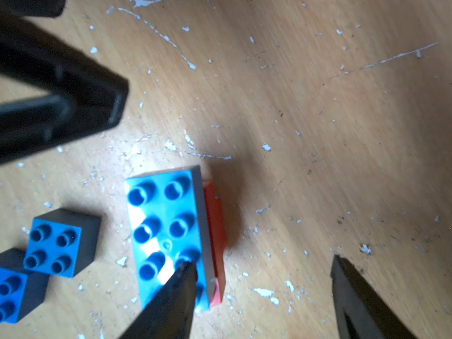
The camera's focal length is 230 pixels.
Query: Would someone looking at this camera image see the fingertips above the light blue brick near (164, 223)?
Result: No.
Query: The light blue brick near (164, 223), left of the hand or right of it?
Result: I'd say left.
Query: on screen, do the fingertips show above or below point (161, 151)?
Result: The fingertips appear below point (161, 151) in the image.
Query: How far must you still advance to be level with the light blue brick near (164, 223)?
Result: It's 21mm.
